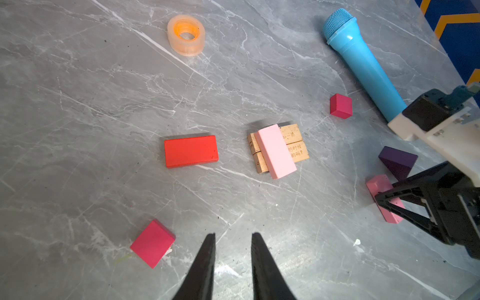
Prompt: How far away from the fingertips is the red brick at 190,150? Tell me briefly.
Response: About 4.9 inches from the red brick at 190,150.

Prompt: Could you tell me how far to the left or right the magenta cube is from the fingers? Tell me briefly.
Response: 3.1 inches left or so.

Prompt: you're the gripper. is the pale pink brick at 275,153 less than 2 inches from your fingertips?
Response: no

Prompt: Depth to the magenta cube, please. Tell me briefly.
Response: Roughly 6.6 inches from the viewpoint.

